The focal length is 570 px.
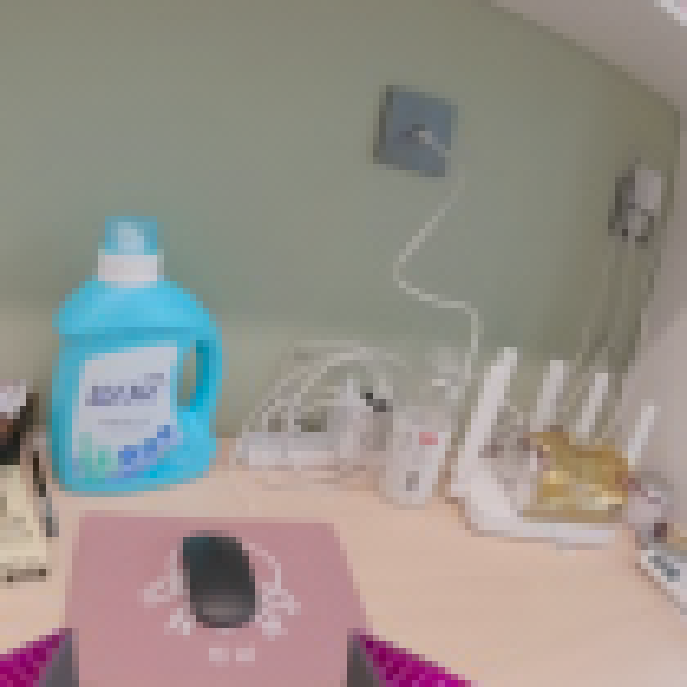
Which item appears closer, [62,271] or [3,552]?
[3,552]

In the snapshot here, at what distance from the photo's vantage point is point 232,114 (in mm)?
570

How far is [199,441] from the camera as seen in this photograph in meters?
0.593

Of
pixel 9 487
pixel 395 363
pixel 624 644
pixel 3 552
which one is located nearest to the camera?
pixel 3 552

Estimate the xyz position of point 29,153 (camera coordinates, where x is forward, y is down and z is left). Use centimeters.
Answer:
(51.5, -21.3, 31.4)

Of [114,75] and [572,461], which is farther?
[572,461]

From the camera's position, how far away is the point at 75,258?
1.878ft

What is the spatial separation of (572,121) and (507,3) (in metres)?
0.184

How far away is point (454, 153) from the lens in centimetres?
65.8

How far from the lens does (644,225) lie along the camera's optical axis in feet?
2.464

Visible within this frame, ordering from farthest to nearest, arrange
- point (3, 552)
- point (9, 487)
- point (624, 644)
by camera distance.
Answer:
point (624, 644) > point (9, 487) > point (3, 552)

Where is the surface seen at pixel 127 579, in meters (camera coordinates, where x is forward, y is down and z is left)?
(0.439, 0.203, 0.182)

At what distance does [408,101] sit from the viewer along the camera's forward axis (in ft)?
2.020

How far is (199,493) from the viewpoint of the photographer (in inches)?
22.94

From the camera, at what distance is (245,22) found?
21.08 inches

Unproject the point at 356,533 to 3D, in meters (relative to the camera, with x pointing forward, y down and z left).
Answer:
(0.585, 0.198, -0.019)

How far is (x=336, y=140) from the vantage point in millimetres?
614

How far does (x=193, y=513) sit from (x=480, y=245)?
0.474 m

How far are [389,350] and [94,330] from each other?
37.5 centimetres

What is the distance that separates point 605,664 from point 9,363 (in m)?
0.738

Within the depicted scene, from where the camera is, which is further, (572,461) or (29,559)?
(572,461)

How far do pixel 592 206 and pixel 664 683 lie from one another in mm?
603

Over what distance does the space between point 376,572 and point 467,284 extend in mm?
378
